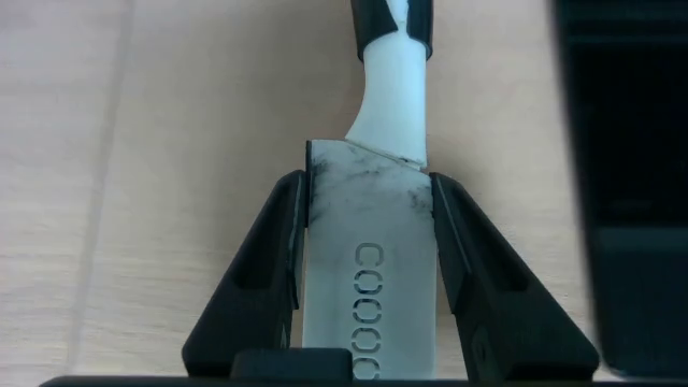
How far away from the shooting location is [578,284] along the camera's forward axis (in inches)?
6.27

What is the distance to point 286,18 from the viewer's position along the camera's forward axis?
198 mm

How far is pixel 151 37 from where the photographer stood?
0.648 feet

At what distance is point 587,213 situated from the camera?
166 millimetres

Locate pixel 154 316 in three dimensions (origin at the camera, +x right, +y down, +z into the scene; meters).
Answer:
(-0.085, 0.056, 0.158)

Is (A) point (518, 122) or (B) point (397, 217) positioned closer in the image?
(B) point (397, 217)

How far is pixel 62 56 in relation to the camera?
19.4 centimetres

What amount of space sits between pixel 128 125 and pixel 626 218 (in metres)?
0.252

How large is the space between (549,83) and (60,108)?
0.260 meters

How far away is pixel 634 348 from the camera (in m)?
0.152

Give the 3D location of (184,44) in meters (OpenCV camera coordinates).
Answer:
(-0.089, -0.084, 0.196)

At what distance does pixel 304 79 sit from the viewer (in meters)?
0.188

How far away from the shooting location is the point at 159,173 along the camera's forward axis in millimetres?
176

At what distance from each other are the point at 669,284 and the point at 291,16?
0.753 feet

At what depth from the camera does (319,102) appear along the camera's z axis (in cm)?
18.3

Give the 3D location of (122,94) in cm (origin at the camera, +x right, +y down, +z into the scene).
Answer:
(-11.9, -5.4, 18.8)

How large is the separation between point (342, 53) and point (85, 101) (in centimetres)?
14.1

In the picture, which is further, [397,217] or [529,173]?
[529,173]

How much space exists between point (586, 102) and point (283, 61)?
0.522 feet

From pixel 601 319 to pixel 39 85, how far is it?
30.8cm

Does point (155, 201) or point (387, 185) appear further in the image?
point (155, 201)
